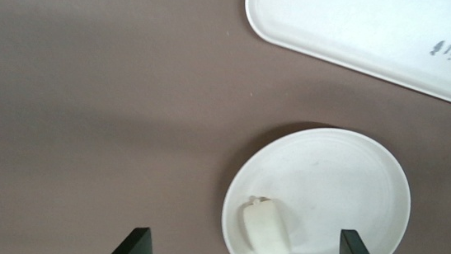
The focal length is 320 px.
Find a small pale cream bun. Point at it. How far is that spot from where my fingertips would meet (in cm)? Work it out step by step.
Where the fingertips would meet: at (245, 248), depth ≈ 16.4 cm
Small pale cream bun: at (267, 229), depth ≈ 31.4 cm
Forward = object depth - fingertip depth = 31.4 - 16.4 = 15.0 cm
Right of the fingertips ≈ 1.2 cm
Down from the fingertips ≈ 3.8 cm
Total distance = √(forward² + right² + down²) = √(15.0² + 1.2² + 3.8²) = 15.5 cm
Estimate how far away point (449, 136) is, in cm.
33.9
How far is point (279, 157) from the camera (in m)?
0.326
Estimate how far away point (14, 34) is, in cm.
27.7
